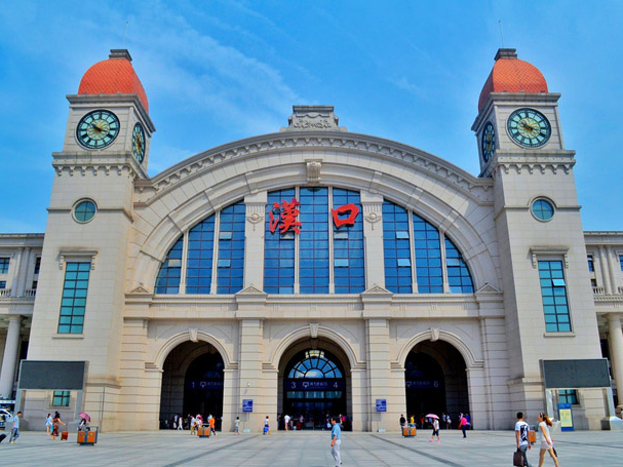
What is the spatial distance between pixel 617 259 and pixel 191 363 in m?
43.2

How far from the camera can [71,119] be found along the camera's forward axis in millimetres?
45643

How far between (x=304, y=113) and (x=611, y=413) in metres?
33.2

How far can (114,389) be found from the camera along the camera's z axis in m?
40.1

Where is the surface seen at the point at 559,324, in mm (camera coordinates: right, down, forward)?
(18114, 6662, 40577)

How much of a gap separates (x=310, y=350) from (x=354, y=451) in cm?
2420

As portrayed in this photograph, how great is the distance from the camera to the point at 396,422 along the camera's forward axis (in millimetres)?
41088

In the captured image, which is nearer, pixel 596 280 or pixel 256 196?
pixel 256 196

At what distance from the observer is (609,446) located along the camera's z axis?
24878mm

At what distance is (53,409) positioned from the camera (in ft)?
129

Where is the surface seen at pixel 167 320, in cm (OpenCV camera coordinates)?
(-1121, 681, 4345)

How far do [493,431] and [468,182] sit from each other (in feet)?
64.6

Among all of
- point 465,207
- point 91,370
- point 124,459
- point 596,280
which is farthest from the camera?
point 596,280

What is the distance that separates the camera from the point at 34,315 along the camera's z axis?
4074 centimetres

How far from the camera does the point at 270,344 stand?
42.9 metres

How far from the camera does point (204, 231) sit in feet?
153

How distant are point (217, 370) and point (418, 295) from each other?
19.4 metres

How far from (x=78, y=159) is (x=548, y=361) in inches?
1505

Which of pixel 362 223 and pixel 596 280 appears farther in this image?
pixel 596 280

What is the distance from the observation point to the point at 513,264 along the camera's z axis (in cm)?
4186

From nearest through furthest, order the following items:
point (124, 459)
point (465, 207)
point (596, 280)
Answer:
point (124, 459), point (465, 207), point (596, 280)

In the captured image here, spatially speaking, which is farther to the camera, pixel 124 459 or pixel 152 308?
pixel 152 308

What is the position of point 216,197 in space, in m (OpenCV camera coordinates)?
(-8.03, -3.02, 46.82)
